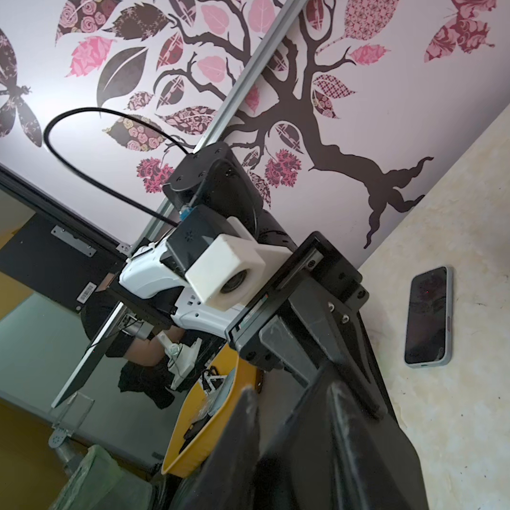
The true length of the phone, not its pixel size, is 0.14 m.
